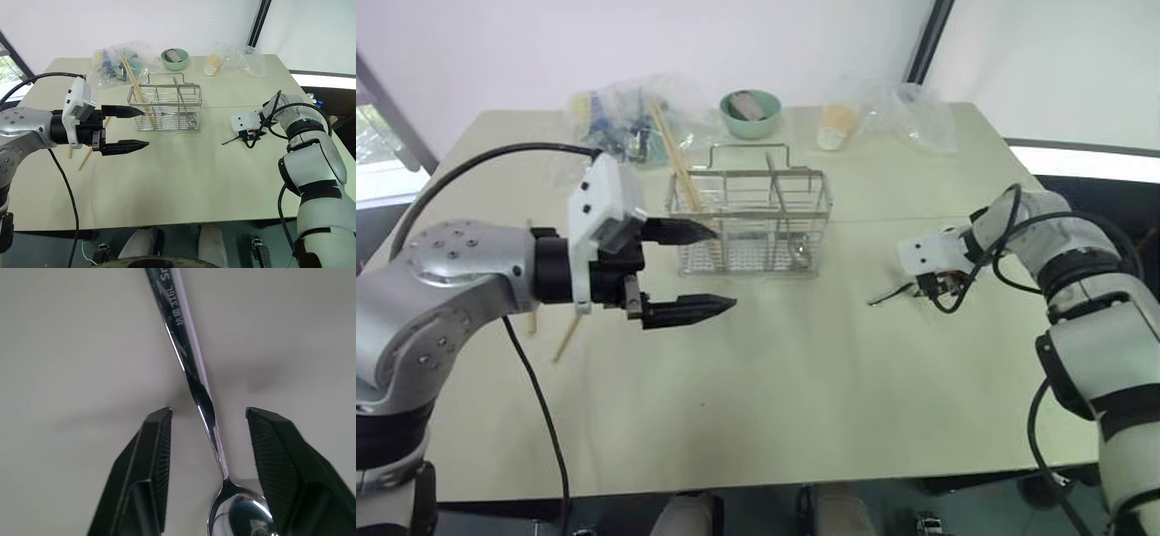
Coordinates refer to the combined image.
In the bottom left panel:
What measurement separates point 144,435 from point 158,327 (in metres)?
0.04

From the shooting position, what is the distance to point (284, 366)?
0.11 m

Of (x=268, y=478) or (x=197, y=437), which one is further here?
(x=197, y=437)

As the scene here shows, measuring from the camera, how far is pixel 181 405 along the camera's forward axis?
104mm

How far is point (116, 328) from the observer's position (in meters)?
0.09

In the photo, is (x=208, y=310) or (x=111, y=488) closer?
(x=111, y=488)

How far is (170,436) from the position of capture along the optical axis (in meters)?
0.10

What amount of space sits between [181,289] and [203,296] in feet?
0.03

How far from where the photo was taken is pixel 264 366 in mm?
104

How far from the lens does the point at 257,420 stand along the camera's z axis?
0.286ft

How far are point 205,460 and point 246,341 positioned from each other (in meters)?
0.06

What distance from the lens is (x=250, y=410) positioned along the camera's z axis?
9.2 centimetres

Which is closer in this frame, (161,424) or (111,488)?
(111,488)

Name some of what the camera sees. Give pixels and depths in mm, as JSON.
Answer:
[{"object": "metal spoon", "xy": [189, 368], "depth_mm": 96}]

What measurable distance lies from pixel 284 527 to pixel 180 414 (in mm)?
59

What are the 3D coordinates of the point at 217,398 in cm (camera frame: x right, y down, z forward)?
(2.0, -0.1, 10.5)

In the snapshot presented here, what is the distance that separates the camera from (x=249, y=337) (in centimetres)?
9.9

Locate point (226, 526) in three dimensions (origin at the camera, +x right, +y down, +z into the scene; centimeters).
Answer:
(2.7, 6.5, 11.4)
